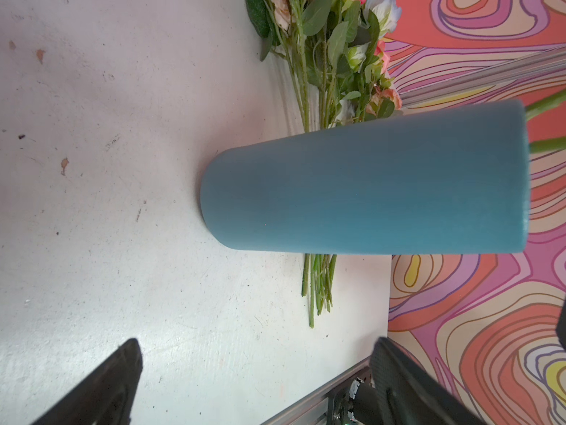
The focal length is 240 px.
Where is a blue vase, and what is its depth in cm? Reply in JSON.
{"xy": [408, 184], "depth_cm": 12.2}
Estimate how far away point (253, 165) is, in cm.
18.9
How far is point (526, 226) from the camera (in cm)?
10.2
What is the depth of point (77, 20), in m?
0.165
